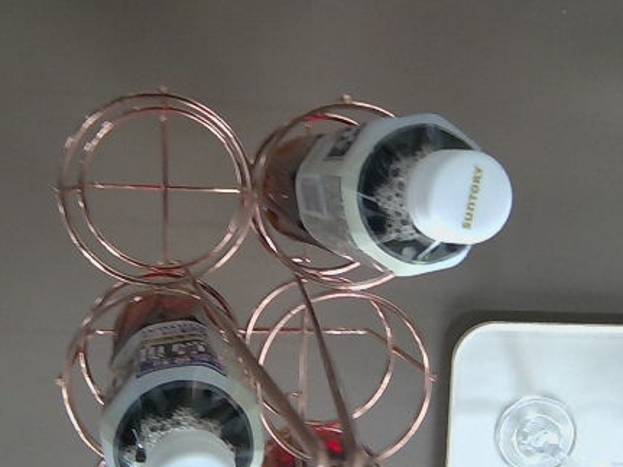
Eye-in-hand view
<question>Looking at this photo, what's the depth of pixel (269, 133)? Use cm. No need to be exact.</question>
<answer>roughly 53cm</answer>
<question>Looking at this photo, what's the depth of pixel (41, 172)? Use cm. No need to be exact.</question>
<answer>roughly 51cm</answer>
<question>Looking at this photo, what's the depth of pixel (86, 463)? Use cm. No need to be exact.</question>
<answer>roughly 54cm</answer>
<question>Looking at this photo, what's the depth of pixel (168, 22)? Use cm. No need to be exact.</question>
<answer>roughly 51cm</answer>
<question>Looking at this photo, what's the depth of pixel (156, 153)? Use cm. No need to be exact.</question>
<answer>roughly 52cm</answer>
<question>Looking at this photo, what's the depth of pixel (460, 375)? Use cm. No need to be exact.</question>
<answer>roughly 56cm</answer>
